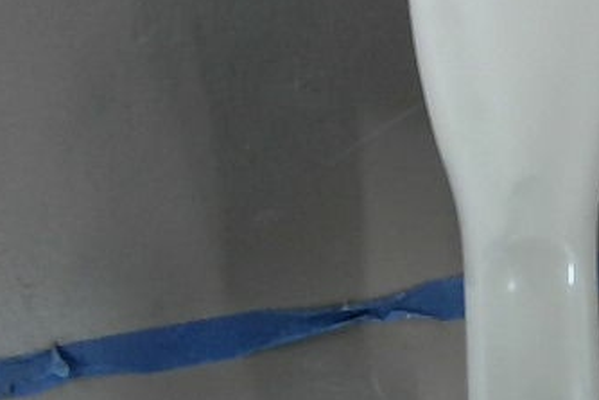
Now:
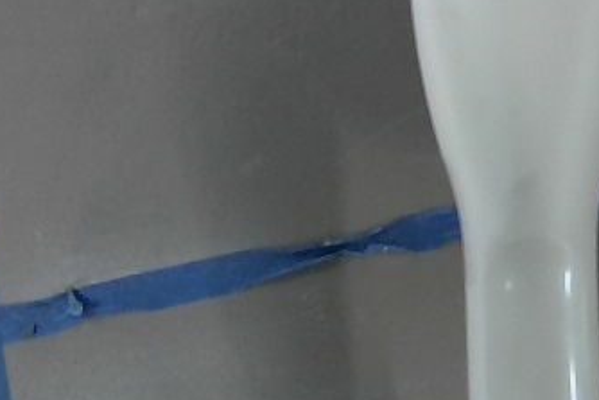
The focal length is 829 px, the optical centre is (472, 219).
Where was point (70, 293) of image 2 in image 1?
[54, 350]
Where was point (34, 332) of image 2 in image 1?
[12, 392]
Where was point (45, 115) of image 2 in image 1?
[31, 149]
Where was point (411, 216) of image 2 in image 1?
[437, 281]
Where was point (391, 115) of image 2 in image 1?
[420, 171]
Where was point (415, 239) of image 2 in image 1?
[440, 306]
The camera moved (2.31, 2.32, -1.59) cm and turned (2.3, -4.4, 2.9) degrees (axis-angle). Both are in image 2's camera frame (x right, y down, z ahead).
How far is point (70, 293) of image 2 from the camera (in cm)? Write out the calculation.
Match in image 1: (54, 350)
Lens distortion: small
With the camera's turn undone = (54, 350) rotated by (-2.3, 4.4, -2.9) degrees = (136, 398)
Parallax in y = 398 - 293 = 105 px
Pixels from centre = 398 - 219 = 179 px
Depth = (focal length × move down - pixels from centre × move ahead) / parallax = (829 × 2.32 - 179 × (-1.59)) / 105 = (1923.28 - (-284.61)) / 105 = 2207.89 / 105 = 21.0 cm
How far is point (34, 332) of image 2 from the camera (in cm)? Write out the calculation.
Match in image 1: (12, 392)
Lens distortion: small
With the camera's turn undone = (12, 392) rotated by (-2.3, 4.4, -2.9) degrees = (98, 441)
Parallax in y = 441 - 332 = 109 px
Pixels from centre = 441 - 219 = 222 px
Depth = (focal length × move down - pixels from centre × move ahead) / parallax = (829 × 2.32 - 222 × (-1.59)) / 109 = (1923.28 - (-352.98)) / 109 = 2276.26 / 109 = 20.9 cm
